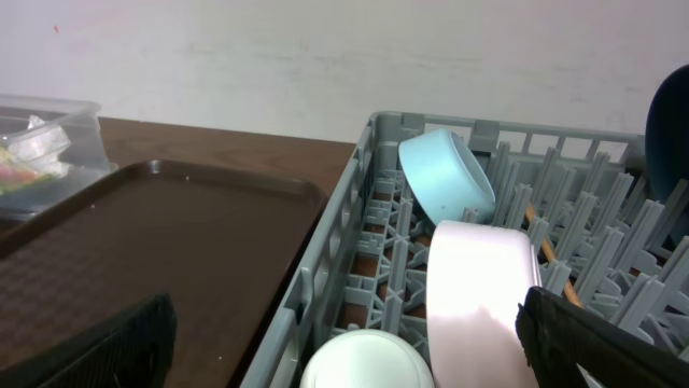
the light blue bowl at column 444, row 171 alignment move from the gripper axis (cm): right: 9 / down: 4
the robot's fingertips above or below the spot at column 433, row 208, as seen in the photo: below
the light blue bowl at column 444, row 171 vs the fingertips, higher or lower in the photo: higher
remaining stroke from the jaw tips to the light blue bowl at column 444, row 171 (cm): 22
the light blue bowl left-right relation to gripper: right
